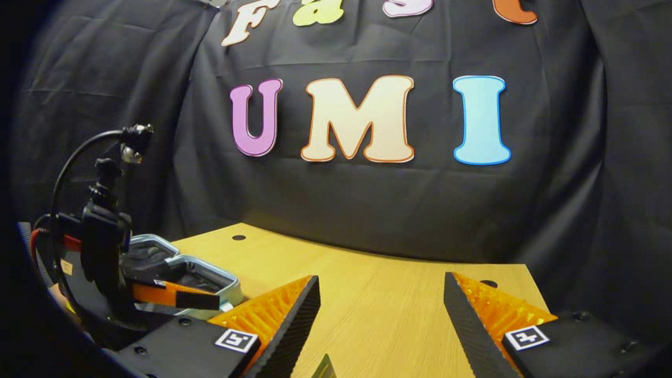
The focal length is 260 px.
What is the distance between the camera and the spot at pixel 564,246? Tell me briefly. Roughly 53.9 cm.
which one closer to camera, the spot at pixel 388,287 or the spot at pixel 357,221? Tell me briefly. the spot at pixel 388,287
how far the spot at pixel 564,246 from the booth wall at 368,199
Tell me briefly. My estimate is 70.0 cm.
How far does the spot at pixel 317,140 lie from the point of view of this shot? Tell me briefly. About 79.9 cm from the camera.
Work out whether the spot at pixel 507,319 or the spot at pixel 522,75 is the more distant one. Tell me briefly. the spot at pixel 522,75
